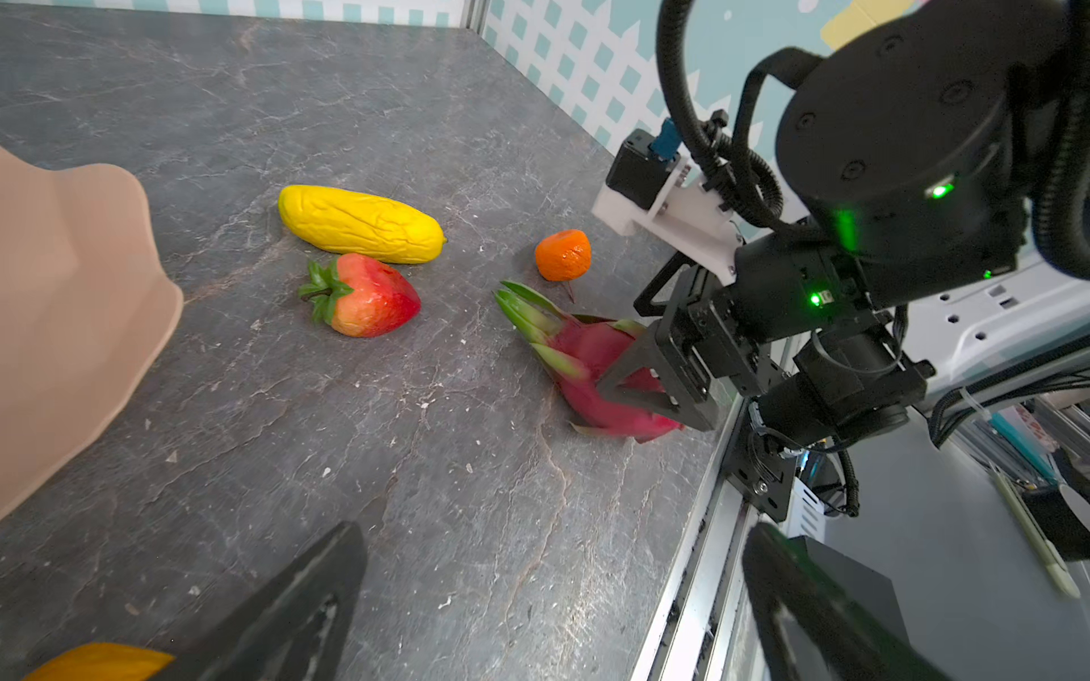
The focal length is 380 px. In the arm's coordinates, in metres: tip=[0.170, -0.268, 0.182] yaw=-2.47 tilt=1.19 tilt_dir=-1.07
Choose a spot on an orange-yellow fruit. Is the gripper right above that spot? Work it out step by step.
Orange-yellow fruit: pixel (99, 662)
Spot straight below the gripper: (427, 618)
Offset right in the image ≈ -0.126 m
Offset up in the image ≈ -0.017 m
Image right, in the arm's axes = (cos(yaw), sin(yaw)) = (cos(-2.47), sin(-2.47)) = (-0.783, -0.622)
Image up, in the arm's axes = (-sin(yaw), cos(yaw)) = (0.622, -0.783)
Move = offset right * image right + offset up * image up = -0.126 * (-0.783, -0.622) + (-0.017) * (0.622, -0.783) = (0.088, 0.092) m
Target = tip + move = (0.170, -0.268) + (0.088, 0.092) = (0.258, -0.176) m
Distance to move = sqrt(0.088^2 + 0.092^2) = 0.127 m
Lined up (within 0.02 m)? 0.127 >= 0.02, so no
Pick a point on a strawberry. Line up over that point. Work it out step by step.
Strawberry: pixel (365, 296)
Spot straight below the gripper: (427, 618)
Offset right in the image ≈ -0.080 m
Offset up in the image ≈ 0.162 m
Image right, in the arm's axes = (cos(yaw), sin(yaw)) = (cos(-2.47), sin(-2.47)) = (-0.783, -0.622)
Image up, in the arm's axes = (-sin(yaw), cos(yaw)) = (0.622, -0.783)
Move = offset right * image right + offset up * image up = -0.080 * (-0.783, -0.622) + 0.162 * (0.622, -0.783) = (0.163, -0.077) m
Target = tip + move = (0.170, -0.268) + (0.163, -0.077) = (0.333, -0.345) m
Distance to move = sqrt(0.163^2 + (-0.077)^2) = 0.180 m
Already lined up (within 0.02 m)? 0.180 >= 0.02, so no
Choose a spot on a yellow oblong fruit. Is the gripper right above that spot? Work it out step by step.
Yellow oblong fruit: pixel (360, 225)
Spot straight below the gripper: (427, 618)
Offset right in the image ≈ -0.104 m
Offset up in the image ≈ 0.234 m
Image right, in the arm's axes = (cos(yaw), sin(yaw)) = (cos(-2.47), sin(-2.47)) = (-0.783, -0.622)
Image up, in the arm's axes = (-sin(yaw), cos(yaw)) = (0.622, -0.783)
Move = offset right * image right + offset up * image up = -0.104 * (-0.783, -0.622) + 0.234 * (0.622, -0.783) = (0.227, -0.119) m
Target = tip + move = (0.170, -0.268) + (0.227, -0.119) = (0.397, -0.387) m
Distance to move = sqrt(0.227^2 + (-0.119)^2) = 0.256 m
Lined up (within 0.02 m)? 0.256 >= 0.02, so no
